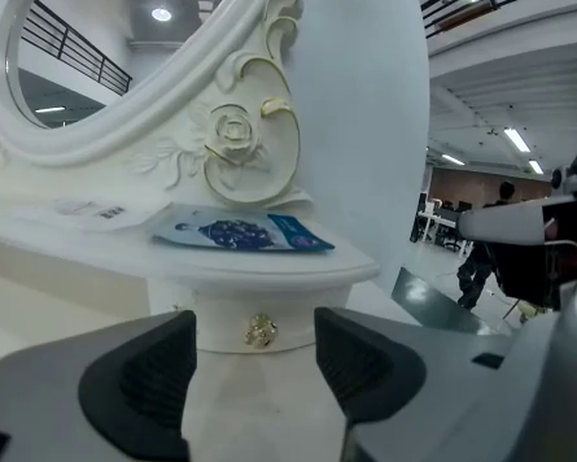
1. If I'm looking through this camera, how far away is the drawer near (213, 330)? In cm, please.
13.4 cm
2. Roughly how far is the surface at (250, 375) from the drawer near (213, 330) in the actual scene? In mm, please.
50 mm
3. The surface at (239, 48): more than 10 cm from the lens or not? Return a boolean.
True
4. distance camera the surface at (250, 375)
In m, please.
0.138 m
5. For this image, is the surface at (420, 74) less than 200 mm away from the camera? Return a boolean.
False
